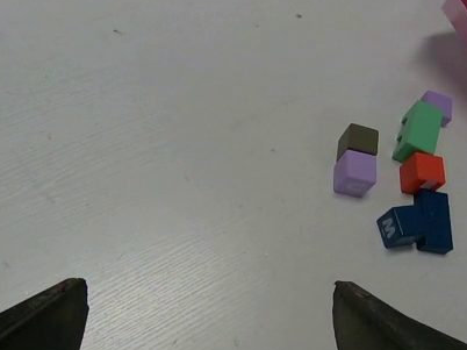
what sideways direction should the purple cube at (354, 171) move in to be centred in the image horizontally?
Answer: left
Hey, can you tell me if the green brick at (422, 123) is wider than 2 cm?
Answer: Yes.
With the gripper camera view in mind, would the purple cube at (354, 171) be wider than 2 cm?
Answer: Yes.
